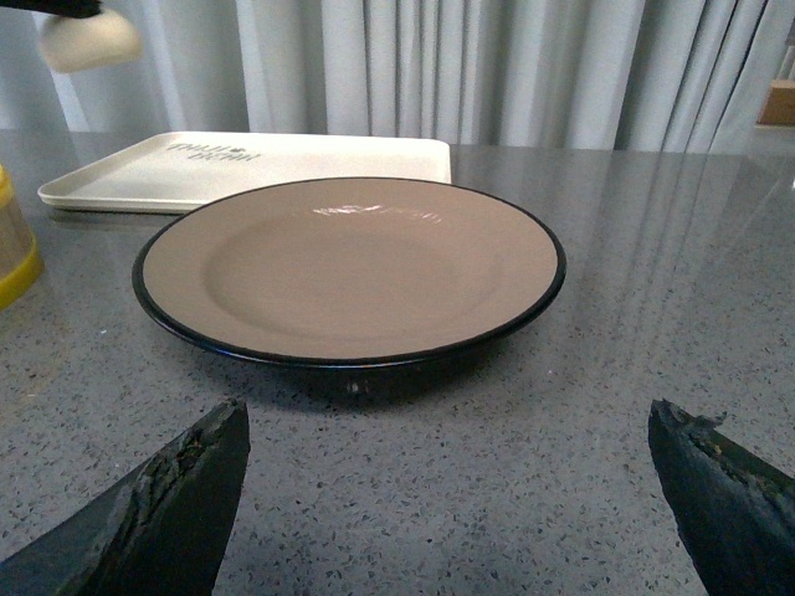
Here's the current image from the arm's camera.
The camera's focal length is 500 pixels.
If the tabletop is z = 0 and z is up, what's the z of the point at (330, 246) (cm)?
Its height is 2.2 cm.
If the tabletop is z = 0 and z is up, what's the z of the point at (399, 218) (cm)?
Its height is 3.3 cm.
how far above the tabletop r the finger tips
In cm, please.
I'd estimate 8.9 cm.
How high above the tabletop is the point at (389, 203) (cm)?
Its height is 4.0 cm.
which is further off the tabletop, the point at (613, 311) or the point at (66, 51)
The point at (66, 51) is higher.
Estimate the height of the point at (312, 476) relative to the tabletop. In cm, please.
It's 0.0 cm up.
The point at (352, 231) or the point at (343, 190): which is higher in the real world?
It's the point at (343, 190).
